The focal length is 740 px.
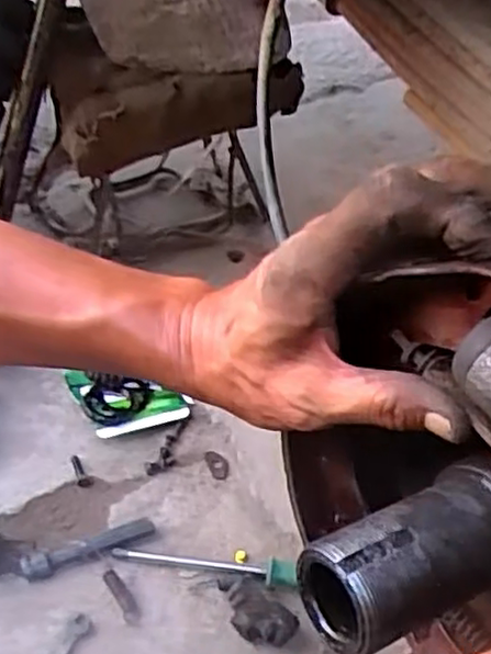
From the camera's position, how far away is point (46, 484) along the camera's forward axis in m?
0.772

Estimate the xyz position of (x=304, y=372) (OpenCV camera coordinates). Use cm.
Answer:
(2.4, 1.9, 29.8)

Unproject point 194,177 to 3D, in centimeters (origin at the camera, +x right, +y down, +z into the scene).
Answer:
(-7.4, -21.5, 114.1)

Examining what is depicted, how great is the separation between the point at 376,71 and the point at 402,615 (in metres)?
1.331

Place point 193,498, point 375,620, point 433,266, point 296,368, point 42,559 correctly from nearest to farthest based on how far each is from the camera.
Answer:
1. point 375,620
2. point 433,266
3. point 296,368
4. point 42,559
5. point 193,498

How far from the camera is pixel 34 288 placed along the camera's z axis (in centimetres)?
34.4

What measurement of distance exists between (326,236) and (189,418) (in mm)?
587

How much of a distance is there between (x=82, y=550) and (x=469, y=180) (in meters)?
0.558

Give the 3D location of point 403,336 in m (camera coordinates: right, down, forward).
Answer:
(0.061, 0.004, 0.290)

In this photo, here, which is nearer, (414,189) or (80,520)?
(414,189)

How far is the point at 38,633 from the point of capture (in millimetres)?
652

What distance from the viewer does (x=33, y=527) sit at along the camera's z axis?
0.739 meters

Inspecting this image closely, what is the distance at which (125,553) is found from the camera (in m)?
0.711

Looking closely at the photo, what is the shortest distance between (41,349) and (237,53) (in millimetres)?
619

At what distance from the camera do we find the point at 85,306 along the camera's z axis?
1.116 ft

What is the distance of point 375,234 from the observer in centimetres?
26.7

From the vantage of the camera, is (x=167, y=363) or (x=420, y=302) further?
(x=167, y=363)

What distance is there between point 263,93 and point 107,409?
425 millimetres

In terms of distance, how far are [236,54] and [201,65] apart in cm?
4.1

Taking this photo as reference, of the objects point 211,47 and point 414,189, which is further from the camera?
point 211,47

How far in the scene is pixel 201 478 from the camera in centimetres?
79.2

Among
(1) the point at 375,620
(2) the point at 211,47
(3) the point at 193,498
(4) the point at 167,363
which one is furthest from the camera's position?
(2) the point at 211,47

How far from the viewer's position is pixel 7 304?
34.3 cm
